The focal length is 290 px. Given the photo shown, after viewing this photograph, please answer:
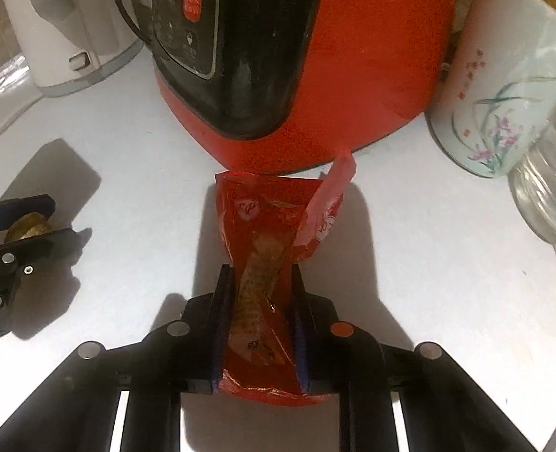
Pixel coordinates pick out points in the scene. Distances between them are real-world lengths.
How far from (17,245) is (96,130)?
13.7cm

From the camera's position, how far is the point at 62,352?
0.118 meters

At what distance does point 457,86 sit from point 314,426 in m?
0.211

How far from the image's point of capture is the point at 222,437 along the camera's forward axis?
0.107 metres

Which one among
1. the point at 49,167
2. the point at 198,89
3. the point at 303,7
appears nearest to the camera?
the point at 303,7

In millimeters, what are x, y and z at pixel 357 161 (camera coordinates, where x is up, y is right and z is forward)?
(42, 53, 186)

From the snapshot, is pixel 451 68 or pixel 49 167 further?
pixel 49 167

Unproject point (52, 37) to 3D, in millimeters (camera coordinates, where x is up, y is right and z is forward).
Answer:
(171, -208, 169)

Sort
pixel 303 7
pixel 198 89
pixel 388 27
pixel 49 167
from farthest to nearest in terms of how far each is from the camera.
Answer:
pixel 49 167 > pixel 198 89 > pixel 388 27 > pixel 303 7

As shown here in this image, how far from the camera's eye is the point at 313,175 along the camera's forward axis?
0.174 m

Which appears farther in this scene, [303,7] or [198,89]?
[198,89]

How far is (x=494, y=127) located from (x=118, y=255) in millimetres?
244

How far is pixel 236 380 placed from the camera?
3.98 inches

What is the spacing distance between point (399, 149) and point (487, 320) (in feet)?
0.426

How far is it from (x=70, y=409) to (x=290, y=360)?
79mm

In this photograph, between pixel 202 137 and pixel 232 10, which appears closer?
pixel 232 10

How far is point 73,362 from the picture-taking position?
0.057 m

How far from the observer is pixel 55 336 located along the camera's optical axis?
0.122m

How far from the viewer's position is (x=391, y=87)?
0.147m

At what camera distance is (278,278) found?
116 mm

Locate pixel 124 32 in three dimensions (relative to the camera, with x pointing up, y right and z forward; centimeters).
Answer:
(19.9, -15.9, 22.6)

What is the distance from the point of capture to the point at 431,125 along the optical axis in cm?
19.9

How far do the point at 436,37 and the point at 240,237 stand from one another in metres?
0.168
